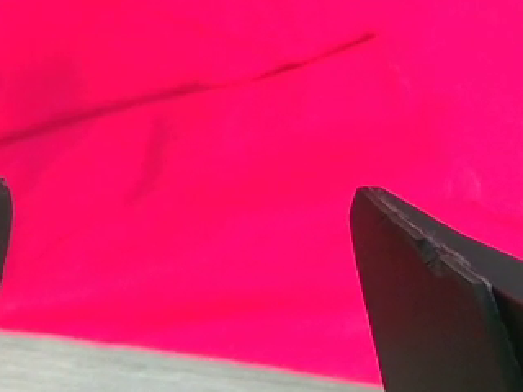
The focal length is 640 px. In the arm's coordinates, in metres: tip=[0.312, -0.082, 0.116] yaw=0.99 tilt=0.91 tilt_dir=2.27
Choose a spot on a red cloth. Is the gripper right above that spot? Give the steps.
Red cloth: pixel (193, 49)
Spot straight below the gripper: (100, 164)
Offset right in the picture ≈ 0.036 m
Offset up in the picture ≈ 0.043 m
Picture right, in the arm's axes = (cos(yaw), sin(yaw)) = (cos(0.99), sin(0.99)) = (0.549, 0.836)
Picture up, in the arm's axes = (-sin(yaw), cos(yaw)) = (-0.836, 0.549)
Move = offset right × picture right + offset up × picture up = 0.036 × (0.549, 0.836) + 0.043 × (-0.836, 0.549) = (-0.016, 0.054) m
New position = tip + move = (0.312, -0.082) + (-0.016, 0.054) = (0.296, -0.028) m
Distance to move = √((-0.016)² + 0.054²) = 0.056 m
Lined up (within 0.02 m)? 0.056 ≥ 0.02, so no
